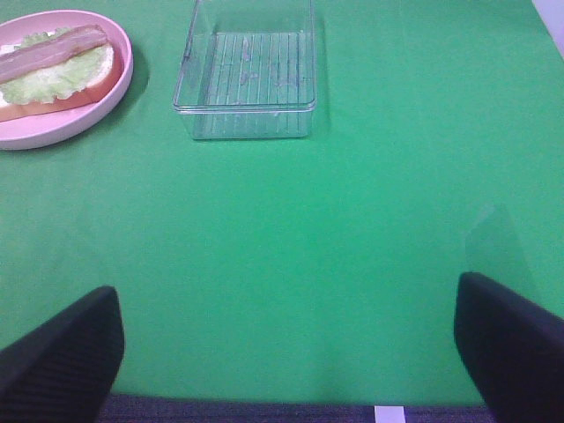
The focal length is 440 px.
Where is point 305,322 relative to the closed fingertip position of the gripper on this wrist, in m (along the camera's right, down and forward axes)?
(0.017, 0.063, 0.209)

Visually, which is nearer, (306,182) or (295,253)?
(295,253)

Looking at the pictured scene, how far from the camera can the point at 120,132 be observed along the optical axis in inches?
17.57

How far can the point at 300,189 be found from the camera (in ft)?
1.30

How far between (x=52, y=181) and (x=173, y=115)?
13.0cm

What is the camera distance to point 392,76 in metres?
0.47

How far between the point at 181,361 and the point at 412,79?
35.6 cm

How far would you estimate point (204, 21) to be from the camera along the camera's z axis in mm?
542

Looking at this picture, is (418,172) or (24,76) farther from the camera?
(24,76)

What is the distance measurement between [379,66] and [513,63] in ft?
0.47

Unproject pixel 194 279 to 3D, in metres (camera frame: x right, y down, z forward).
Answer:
(-0.070, 0.067, 0.352)

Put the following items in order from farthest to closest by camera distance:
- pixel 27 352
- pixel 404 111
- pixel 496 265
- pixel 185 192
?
1. pixel 404 111
2. pixel 185 192
3. pixel 496 265
4. pixel 27 352

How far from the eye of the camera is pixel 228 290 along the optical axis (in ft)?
1.14

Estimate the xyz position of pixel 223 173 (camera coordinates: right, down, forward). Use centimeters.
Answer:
(-5.5, -2.1, 41.1)

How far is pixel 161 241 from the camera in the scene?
37.3 centimetres

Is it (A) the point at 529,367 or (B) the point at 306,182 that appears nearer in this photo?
(A) the point at 529,367

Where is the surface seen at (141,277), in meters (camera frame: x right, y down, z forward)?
(-0.113, 0.065, 0.356)

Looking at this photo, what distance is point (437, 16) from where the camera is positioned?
1.736 feet

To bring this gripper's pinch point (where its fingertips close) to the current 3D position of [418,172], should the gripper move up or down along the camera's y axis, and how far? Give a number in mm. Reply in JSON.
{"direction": "up", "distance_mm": 53}

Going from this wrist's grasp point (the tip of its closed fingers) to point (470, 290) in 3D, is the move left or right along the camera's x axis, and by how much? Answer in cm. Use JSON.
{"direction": "right", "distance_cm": 4.7}

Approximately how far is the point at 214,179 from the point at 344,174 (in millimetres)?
120

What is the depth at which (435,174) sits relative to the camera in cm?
39.9

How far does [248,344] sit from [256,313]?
0.076ft

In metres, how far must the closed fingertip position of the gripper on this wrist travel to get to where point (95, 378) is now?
0.05

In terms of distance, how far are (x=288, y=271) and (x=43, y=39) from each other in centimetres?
38.6

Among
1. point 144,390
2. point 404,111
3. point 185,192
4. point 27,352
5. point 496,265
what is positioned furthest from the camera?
point 404,111

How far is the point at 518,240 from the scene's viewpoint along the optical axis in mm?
359
